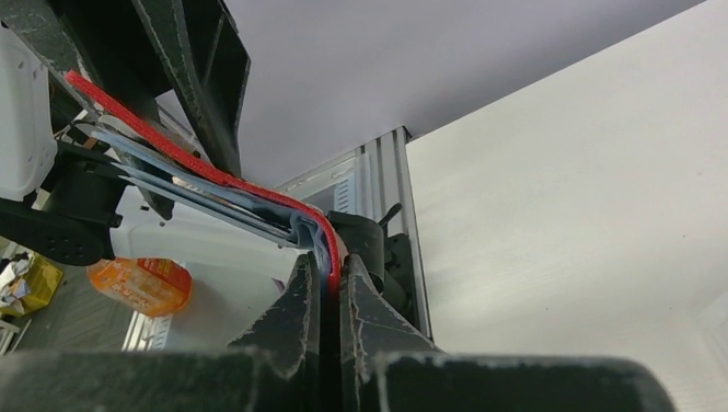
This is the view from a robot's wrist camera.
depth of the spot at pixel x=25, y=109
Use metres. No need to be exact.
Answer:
0.32 m
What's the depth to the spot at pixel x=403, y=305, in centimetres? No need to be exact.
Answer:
53 cm
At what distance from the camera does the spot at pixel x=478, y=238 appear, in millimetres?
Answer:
557 mm
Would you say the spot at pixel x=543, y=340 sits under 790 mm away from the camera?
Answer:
Yes
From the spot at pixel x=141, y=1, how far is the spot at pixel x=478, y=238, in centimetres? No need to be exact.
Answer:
46 cm
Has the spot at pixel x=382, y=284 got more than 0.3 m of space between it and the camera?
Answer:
Yes
